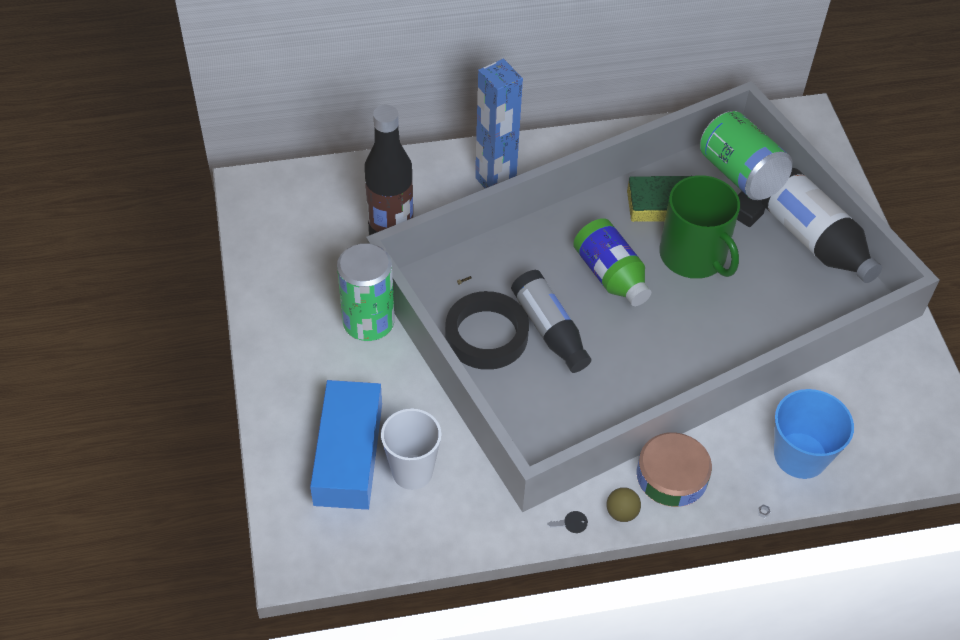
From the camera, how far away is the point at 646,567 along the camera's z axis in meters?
2.28

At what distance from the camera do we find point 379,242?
5.650 ft

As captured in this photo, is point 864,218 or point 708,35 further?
point 708,35

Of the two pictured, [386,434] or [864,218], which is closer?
[386,434]

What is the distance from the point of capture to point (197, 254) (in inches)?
104.47

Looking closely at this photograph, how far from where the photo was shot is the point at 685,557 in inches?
90.27

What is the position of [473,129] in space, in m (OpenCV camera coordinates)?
(-0.010, -0.286, 2.047)

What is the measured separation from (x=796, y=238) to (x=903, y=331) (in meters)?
0.19

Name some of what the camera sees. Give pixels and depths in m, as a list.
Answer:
- bottle [551,319]: 1.687 m

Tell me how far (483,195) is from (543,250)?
0.372ft

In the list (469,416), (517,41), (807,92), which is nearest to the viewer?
(469,416)

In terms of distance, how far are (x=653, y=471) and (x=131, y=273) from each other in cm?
138.3

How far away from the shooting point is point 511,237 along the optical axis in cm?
182.5

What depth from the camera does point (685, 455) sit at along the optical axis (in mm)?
1594

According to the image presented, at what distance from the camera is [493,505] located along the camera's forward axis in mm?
1589

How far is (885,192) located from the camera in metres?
2.79

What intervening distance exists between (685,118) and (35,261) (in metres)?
1.38

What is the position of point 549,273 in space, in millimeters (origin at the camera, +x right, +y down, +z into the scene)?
(91, -61, 1791)
